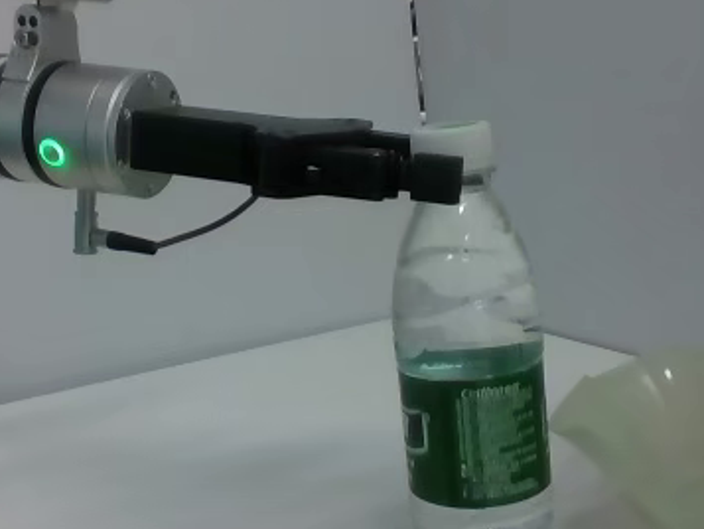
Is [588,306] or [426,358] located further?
[588,306]

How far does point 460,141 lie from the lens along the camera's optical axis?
1.531ft

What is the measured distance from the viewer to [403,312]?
0.484 m

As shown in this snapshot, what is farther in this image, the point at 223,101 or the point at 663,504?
the point at 223,101

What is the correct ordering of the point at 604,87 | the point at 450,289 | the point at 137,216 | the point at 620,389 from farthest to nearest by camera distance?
the point at 137,216 → the point at 604,87 → the point at 620,389 → the point at 450,289

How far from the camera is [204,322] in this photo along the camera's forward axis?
0.951 m

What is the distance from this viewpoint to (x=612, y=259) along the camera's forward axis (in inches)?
32.47

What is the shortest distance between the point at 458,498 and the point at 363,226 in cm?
53.6

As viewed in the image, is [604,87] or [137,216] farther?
[137,216]

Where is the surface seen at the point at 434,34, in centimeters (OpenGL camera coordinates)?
(6.7, 18.7, -97.5)

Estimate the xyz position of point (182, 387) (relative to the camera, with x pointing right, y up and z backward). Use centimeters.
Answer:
(-12.3, -9.0, -86.3)

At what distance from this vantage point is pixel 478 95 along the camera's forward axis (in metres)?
0.936

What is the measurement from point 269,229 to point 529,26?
261 millimetres

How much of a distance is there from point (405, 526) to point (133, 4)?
19.37 inches

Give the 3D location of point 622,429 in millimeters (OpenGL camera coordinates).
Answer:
(124, -76, -556)

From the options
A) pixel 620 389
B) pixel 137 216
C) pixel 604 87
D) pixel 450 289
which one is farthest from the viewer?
pixel 137 216

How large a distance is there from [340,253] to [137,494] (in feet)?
1.262

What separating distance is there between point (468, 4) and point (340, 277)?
0.243 meters

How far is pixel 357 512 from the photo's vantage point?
59.2 cm

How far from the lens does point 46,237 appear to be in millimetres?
888

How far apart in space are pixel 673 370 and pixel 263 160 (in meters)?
0.245

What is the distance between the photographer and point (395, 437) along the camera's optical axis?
2.302 ft

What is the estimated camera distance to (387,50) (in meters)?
0.988
